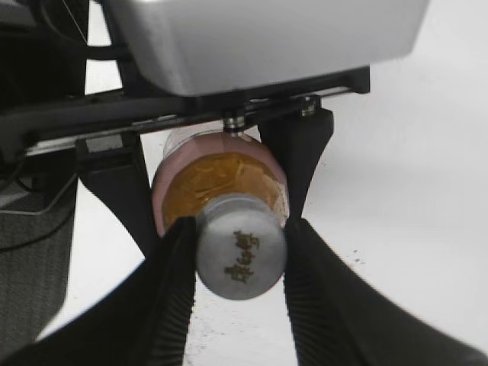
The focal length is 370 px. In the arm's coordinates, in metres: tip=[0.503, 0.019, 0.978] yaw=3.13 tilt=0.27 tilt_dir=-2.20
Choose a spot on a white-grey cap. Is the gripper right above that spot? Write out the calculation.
White-grey cap: pixel (241, 249)
Where the gripper would land: (242, 247)
Offset right in the picture ≈ -0.003 m
Offset up in the picture ≈ 0.004 m
Picture right, in the arm's axes = (cos(yaw), sin(yaw)) = (cos(3.13), sin(3.13)) = (-1.000, 0.012)
Picture up, in the arm's axes = (-sin(yaw), cos(yaw)) = (-0.012, -1.000)
Move = offset right × picture right + offset up × picture up = -0.003 × (-1.000, 0.012) + 0.004 × (-0.012, -1.000) = (0.003, -0.004) m
Target = tip + move = (0.503, 0.019) + (0.003, -0.004) = (0.506, 0.015) m
Distance to move = √(0.003² + (-0.004)²) = 0.005 m
Lined up (within 0.02 m)? 0.005 < 0.02, so yes
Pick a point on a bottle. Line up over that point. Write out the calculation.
Bottle: pixel (217, 177)
Where the gripper would land: (242, 247)
Offset right in the picture ≈ -0.005 m
Offset up in the picture ≈ 0.018 m
Picture right, in the arm's axes = (cos(yaw), sin(yaw)) = (cos(3.13), sin(3.13)) = (-1.000, 0.012)
Picture up, in the arm's axes = (-sin(yaw), cos(yaw)) = (-0.012, -1.000)
Move = offset right × picture right + offset up × picture up = -0.005 × (-1.000, 0.012) + 0.018 × (-0.012, -1.000) = (0.005, -0.018) m
Target = tip + move = (0.503, 0.019) + (0.005, -0.018) = (0.508, 0.001) m
Distance to move = √(0.005² + (-0.018)²) = 0.019 m
Lined up before moving (within 0.02 m)? 0.019 < 0.02, so yes
